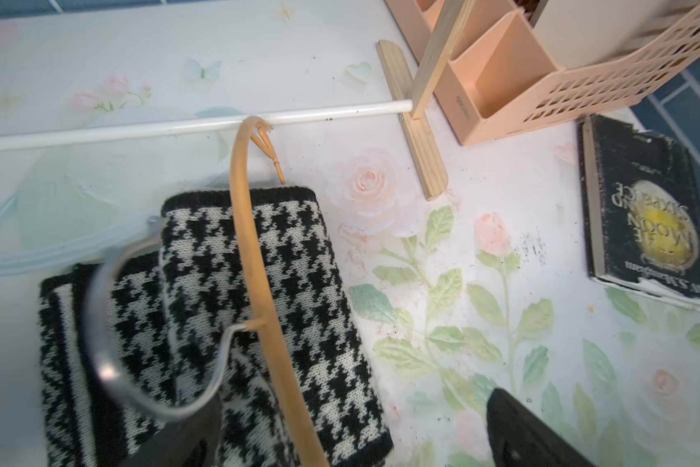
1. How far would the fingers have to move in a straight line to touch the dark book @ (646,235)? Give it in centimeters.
42 centimeters
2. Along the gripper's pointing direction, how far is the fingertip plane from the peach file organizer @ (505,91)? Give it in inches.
12 inches
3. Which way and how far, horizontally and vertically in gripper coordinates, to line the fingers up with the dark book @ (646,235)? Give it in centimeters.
34 centimeters to the right, 5 centimeters down
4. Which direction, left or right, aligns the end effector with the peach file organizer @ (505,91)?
right
